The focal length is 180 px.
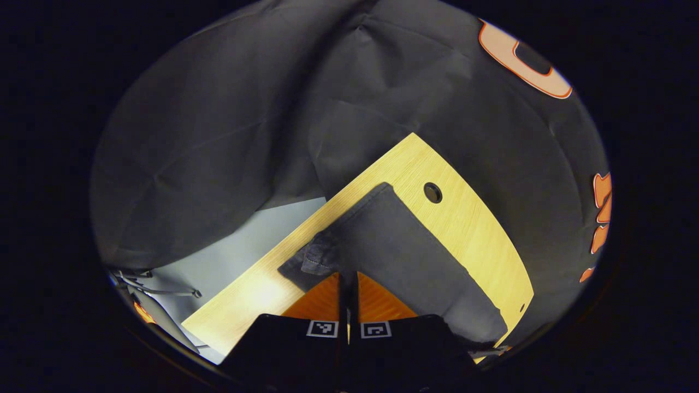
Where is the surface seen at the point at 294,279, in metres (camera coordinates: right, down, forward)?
(-0.080, 0.136, 0.229)

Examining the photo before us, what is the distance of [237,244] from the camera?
2.513 ft

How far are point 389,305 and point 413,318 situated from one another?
0.023 meters

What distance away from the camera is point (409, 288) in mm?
266

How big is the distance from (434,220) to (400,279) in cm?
15.8

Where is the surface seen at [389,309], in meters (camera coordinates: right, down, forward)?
(0.025, 0.076, 0.086)

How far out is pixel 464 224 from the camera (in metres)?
0.355

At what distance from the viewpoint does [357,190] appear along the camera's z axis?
32.3 cm

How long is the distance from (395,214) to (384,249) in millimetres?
78

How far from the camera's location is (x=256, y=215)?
0.843m

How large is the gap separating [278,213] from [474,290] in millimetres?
926

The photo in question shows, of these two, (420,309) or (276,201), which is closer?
(420,309)

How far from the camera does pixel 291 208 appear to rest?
92.5cm

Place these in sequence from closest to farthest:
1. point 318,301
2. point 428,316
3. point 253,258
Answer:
point 428,316 → point 318,301 → point 253,258

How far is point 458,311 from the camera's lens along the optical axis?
0.845ft

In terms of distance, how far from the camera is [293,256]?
0.240 m

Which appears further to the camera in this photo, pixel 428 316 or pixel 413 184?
pixel 413 184

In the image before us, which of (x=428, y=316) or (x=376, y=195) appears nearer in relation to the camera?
(x=428, y=316)

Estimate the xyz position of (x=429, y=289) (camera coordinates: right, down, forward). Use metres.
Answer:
(0.157, 0.195, 0.272)

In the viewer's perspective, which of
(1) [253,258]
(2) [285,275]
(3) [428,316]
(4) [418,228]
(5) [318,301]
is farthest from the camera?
(1) [253,258]

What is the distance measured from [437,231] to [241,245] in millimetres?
895

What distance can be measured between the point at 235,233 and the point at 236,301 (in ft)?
2.385

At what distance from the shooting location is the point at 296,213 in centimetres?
92.4
